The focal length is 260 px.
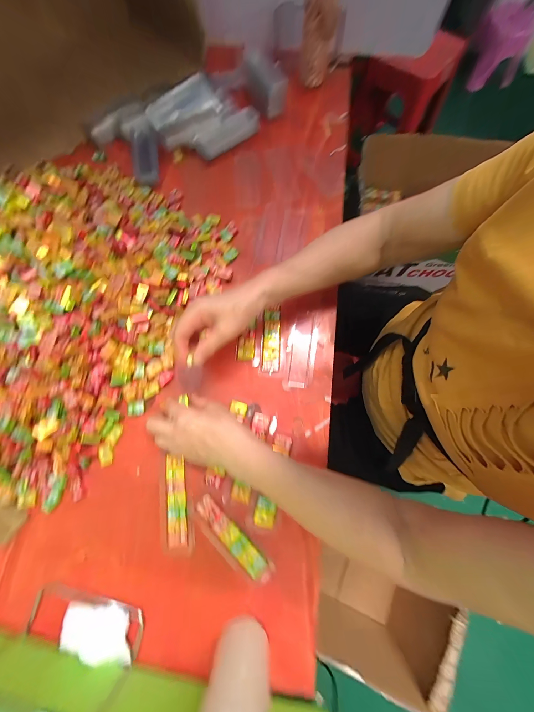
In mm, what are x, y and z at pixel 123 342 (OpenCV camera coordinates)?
(-226, -22, 405)

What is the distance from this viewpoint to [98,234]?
0.415m

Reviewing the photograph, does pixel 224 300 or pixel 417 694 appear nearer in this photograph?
pixel 224 300

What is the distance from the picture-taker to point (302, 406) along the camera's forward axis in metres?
0.405

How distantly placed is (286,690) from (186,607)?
0.152 m

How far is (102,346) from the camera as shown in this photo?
0.394 metres

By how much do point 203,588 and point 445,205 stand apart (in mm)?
585

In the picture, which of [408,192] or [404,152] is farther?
[408,192]

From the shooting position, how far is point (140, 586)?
1.132ft

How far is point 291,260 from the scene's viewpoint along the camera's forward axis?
1.149 ft

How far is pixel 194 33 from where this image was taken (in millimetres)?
626

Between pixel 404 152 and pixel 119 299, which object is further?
pixel 404 152

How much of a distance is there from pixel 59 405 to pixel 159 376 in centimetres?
13.7

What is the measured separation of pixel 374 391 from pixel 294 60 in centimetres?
73.2

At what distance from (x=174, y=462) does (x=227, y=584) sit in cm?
17.8

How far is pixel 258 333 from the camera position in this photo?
431 millimetres

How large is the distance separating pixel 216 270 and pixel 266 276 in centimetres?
15.0

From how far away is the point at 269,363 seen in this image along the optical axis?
1.375 ft

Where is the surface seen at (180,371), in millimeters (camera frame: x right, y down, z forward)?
(-140, 26, 415)

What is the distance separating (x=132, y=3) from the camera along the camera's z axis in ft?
1.962

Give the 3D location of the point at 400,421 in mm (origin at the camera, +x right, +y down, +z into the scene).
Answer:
(210, 103, 405)
